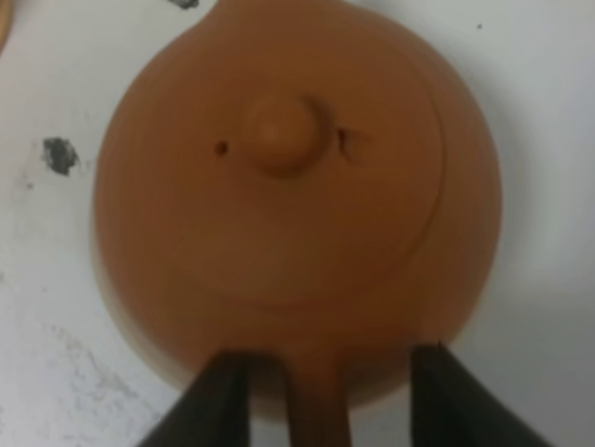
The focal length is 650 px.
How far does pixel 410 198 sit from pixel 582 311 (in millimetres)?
77

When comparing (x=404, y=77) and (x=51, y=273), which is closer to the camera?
(x=404, y=77)

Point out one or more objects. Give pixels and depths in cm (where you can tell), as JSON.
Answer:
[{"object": "teapot", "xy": [289, 169], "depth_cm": 12.1}, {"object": "loop handle", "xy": [315, 430]}]

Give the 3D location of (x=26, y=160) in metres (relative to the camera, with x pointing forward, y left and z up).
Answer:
(0.189, 0.078, 0.018)

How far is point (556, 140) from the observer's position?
0.184m

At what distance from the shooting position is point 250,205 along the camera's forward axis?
0.122 metres

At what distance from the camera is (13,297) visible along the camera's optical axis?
181mm

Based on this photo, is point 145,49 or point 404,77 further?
point 145,49

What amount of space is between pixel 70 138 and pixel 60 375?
0.067 metres

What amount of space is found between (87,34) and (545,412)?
0.547ft

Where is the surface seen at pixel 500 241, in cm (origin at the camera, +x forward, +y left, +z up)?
(17.8, -5.5, -0.5)

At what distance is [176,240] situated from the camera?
0.124 meters

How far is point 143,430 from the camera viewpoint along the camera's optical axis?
0.173m

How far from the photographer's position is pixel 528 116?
18.5 cm

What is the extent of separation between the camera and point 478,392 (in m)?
0.097

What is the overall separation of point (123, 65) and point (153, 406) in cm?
9.8

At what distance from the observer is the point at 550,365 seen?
172mm
